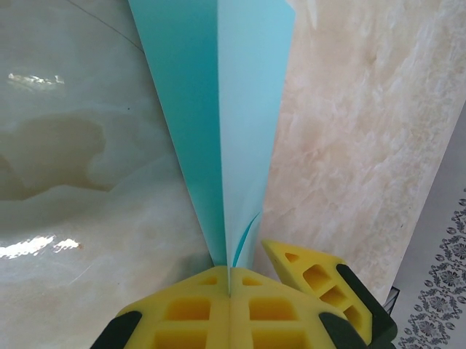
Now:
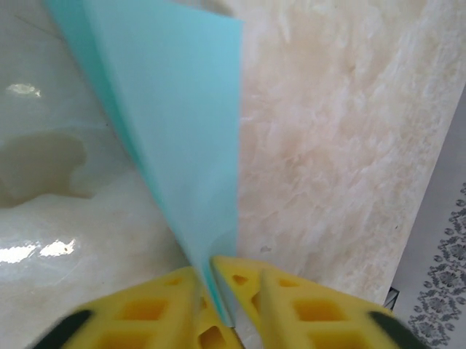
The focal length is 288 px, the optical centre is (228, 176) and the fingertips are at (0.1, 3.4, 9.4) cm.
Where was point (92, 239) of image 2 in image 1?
[108, 236]
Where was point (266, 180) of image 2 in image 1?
[286, 175]
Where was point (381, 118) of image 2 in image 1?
[395, 114]
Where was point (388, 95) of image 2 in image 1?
[403, 90]
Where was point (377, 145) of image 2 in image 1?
[390, 141]
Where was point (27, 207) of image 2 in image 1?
[39, 199]
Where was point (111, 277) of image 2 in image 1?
[127, 277]
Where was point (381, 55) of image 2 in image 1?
[400, 47]
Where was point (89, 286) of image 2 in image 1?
[103, 288]
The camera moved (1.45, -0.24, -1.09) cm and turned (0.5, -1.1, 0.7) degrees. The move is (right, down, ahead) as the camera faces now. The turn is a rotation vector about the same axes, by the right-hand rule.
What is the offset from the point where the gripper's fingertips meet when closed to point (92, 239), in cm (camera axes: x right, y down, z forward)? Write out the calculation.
Same point in image 1: (108, 236)
Lens distortion: small
Without the rotation = (108, 236) rotated by (-0.5, 1.1, -0.7) degrees = (115, 240)
Parallax in x = 115 - 92 = 23 px
Pixels from centre = 115 - 228 = -113 px
Depth = (focal length * move right - pixels from centre * move ahead) / parallax = (288 * 1.45 - (-113) * (-1.09)) / 23 = (417.6 - 123.17) / 23 = 294.43 / 23 = 12.8 cm
Right of the camera = (x - centre x) * depth / focal length = (92 - 228) * 12.8 / 288 = -6.0 cm
Down from the camera = (y - centre y) * depth / focal length = (239 - 176) * 12.8 / 288 = 2.8 cm
Offset = (right, down, depth) - fingertips = (-6.0, 2.8, 12.8) - (0.1, 3.4, 9.4) = (-6.1, -0.6, 3.4) cm
Would closing now pinch that exact spot? no
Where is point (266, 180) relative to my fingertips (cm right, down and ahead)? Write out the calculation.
Same point in image 1: (286, 175)
Lens distortion: small
Without the rotation = (286, 175) rotated by (-0.5, 1.1, -0.7) degrees = (292, 177)
Parallax in x = 292 - 266 = 26 px
Pixels from centre = 292 - 228 = 64 px
Depth = (focal length * move right - pixels from centre * move ahead) / parallax = (288 * 1.45 - 64 * (-1.09)) / 26 = (417.6 - (-69.76)) / 26 = 487.36 / 26 = 18.7 cm
Right of the camera = (x - centre x) * depth / focal length = (266 - 228) * 18.7 / 288 = 2.5 cm
Down from the camera = (y - centre y) * depth / focal length = (180 - 176) * 18.7 / 288 = 0.3 cm
Offset = (right, down, depth) - fingertips = (2.5, 0.3, 18.7) - (0.1, 3.4, 9.4) = (2.4, -3.1, 9.3) cm
Would closing now pinch that exact spot? no
